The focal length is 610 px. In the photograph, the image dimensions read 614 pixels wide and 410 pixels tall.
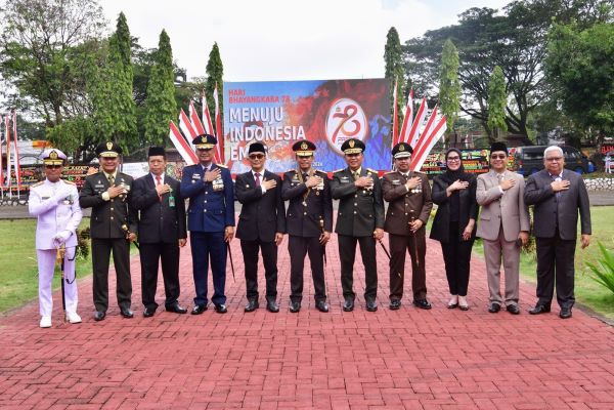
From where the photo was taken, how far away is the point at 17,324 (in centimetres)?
614

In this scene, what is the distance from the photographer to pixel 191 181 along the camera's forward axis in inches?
255

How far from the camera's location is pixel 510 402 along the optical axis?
388 cm

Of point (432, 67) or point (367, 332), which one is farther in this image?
point (432, 67)

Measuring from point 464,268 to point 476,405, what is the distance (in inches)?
110

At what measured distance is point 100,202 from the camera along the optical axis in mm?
6254

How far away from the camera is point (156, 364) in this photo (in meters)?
4.74

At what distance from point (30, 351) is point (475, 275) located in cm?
605

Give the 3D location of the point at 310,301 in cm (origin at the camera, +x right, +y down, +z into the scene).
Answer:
(4, 112, 707)

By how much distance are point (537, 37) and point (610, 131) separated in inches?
593

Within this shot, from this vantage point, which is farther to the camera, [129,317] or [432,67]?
[432,67]

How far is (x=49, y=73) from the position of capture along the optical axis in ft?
95.7

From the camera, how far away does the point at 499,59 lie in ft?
142

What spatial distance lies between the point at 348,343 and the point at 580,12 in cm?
3869

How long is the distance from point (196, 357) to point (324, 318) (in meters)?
1.69

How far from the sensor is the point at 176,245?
6531mm

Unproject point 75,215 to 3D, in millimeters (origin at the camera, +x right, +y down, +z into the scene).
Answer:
(-2387, 111, 6266)

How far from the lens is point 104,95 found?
32.9 meters

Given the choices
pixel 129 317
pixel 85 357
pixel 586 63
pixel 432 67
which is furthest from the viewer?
pixel 432 67

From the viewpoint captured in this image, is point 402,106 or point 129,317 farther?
point 402,106

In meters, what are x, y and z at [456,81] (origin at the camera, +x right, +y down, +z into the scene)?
(10.58, -8.70, 42.94)

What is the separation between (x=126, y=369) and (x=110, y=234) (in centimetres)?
203

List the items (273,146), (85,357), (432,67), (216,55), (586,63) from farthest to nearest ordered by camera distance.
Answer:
(432,67) → (216,55) → (586,63) → (273,146) → (85,357)
